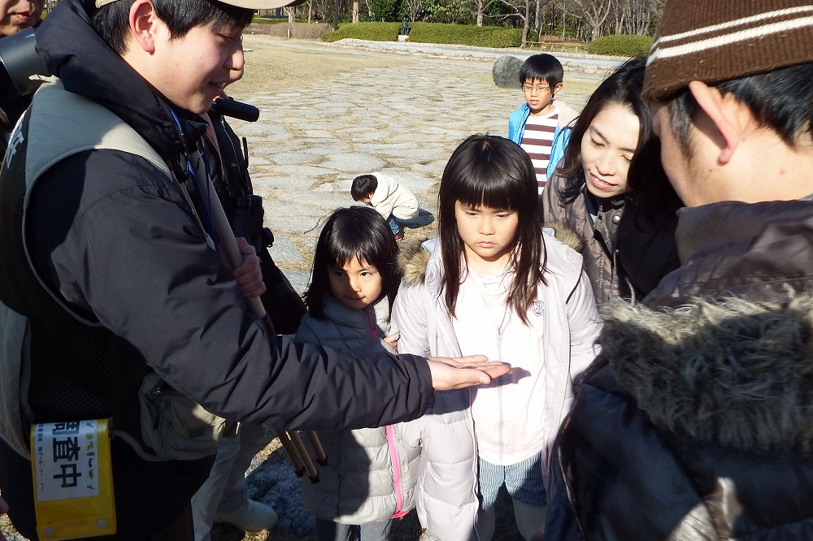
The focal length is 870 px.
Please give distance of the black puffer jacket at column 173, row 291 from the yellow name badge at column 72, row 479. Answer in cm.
28.3
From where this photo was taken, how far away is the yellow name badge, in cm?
98.5
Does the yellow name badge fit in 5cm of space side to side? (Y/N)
N
